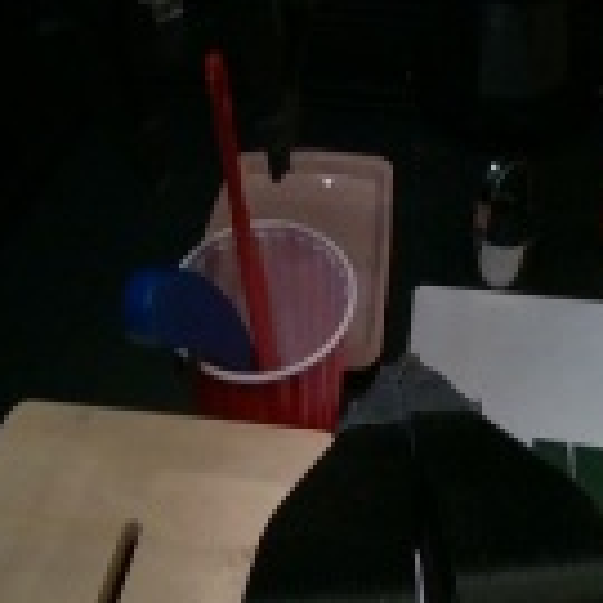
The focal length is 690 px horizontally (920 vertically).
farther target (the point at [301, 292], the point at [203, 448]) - The point at [301, 292]
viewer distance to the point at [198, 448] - 0.208 metres
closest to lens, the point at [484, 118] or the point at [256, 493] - The point at [256, 493]
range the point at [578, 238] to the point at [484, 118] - 0.094 metres
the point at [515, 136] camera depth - 0.455 metres
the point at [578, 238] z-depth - 0.409 metres
